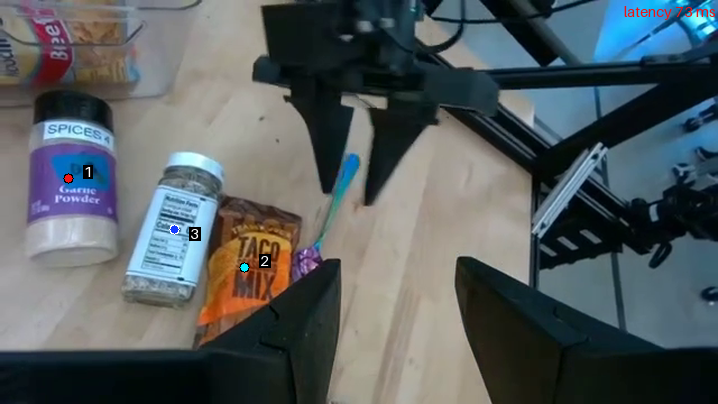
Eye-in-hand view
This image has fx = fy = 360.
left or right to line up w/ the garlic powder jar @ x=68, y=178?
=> left
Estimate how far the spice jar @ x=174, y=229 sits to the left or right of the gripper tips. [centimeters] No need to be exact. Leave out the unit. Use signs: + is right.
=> -14
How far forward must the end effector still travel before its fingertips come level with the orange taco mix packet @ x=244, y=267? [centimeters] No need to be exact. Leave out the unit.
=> 15
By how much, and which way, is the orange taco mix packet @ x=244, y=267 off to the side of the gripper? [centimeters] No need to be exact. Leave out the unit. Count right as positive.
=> -10
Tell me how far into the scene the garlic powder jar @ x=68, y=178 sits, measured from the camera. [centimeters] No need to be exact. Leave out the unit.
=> 22
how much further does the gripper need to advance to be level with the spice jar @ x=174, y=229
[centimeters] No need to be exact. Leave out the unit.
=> 13
